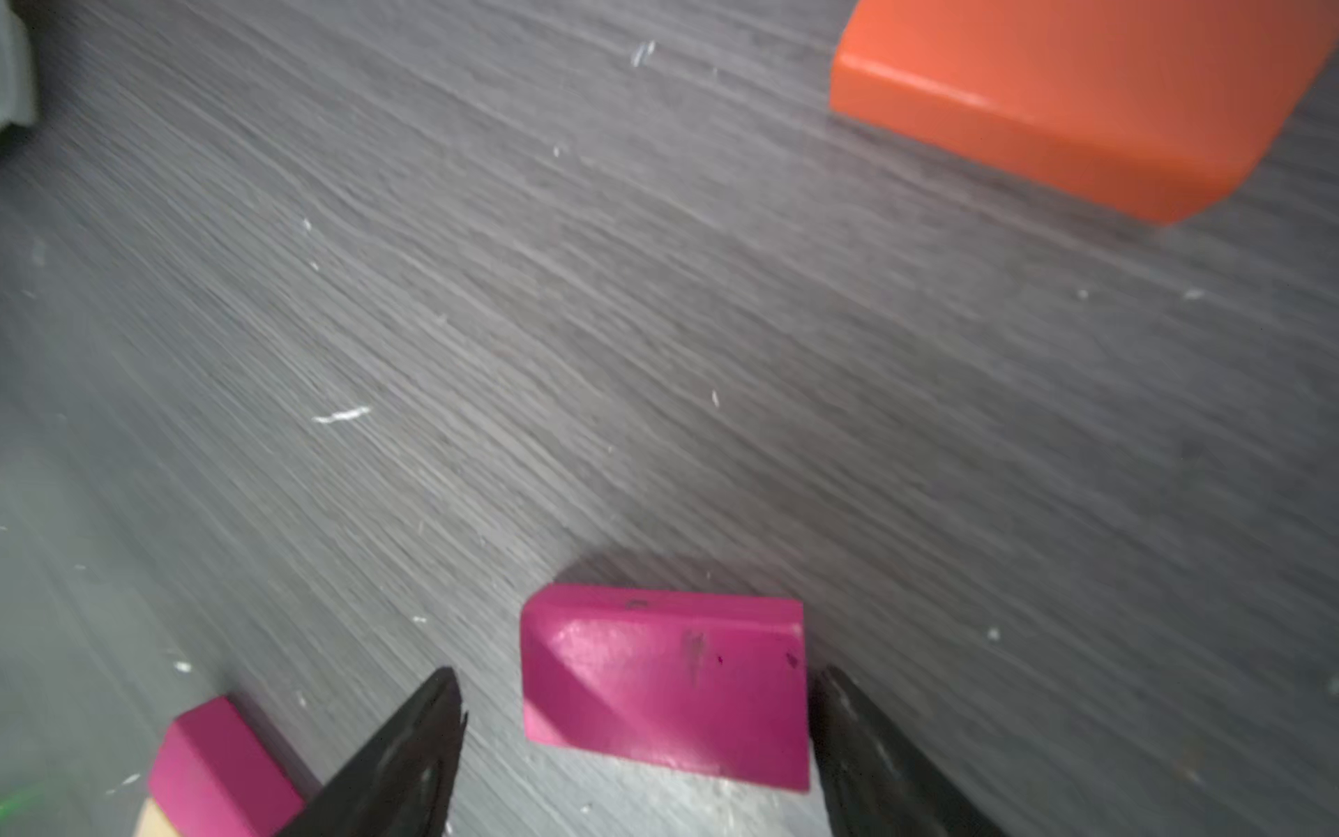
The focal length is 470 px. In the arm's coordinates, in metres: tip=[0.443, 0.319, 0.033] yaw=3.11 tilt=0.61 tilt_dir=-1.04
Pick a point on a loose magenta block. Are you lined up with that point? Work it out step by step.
Loose magenta block: at (664, 680)
Spot straight below the gripper: (649, 688)
Gap right in the image ~ 0.007 m
Gap up in the image ~ 0.007 m
Image right, in the arm's axes = (cos(yaw), sin(yaw)) = (cos(3.11), sin(3.11)) = (-1.000, 0.032)
Image up, in the arm's axes = (-sin(yaw), cos(yaw)) = (-0.032, -1.000)
Move = gap right * image right + gap up * image up = 0.007 * (-1.000, 0.032) + 0.007 * (-0.032, -1.000) = (-0.007, -0.007) m
Target = tip + move = (0.443, 0.319) + (-0.007, -0.007) = (0.436, 0.312) m
Distance to move = sqrt((-0.007)**2 + (-0.007)**2) = 0.010 m
Lined up (within 0.02 m)? 0.010 < 0.02, so yes
